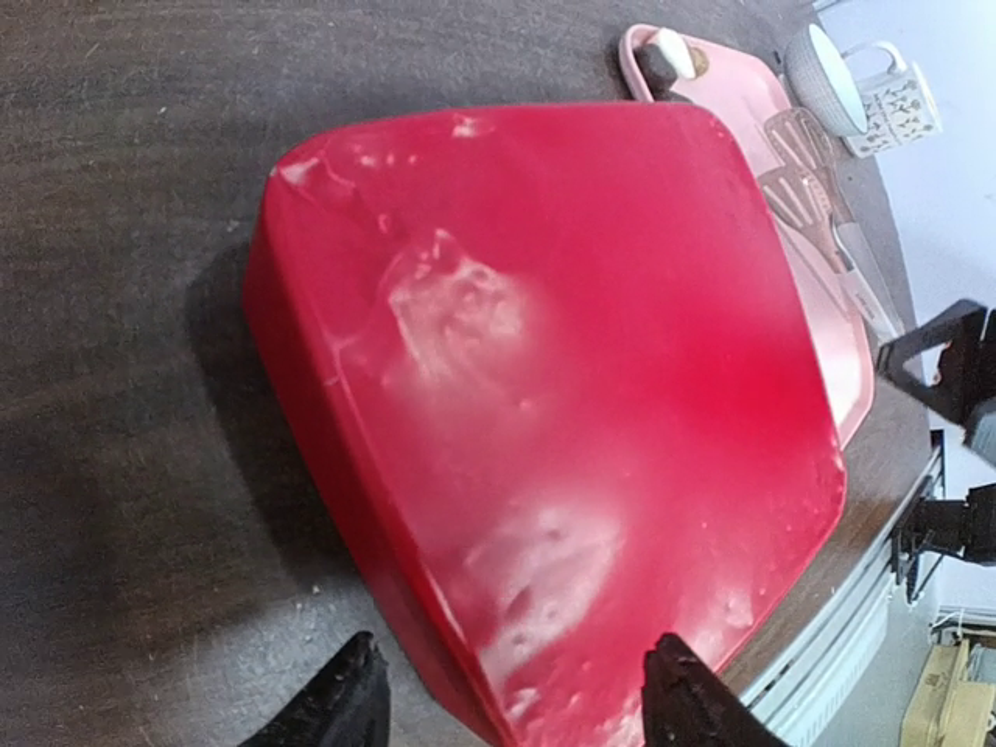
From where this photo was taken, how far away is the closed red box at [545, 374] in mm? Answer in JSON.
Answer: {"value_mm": 119}
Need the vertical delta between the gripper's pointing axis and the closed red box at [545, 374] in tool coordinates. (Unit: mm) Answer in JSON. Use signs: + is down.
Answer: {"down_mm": -41}
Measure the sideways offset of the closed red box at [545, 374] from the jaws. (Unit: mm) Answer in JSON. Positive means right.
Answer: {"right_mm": 6}
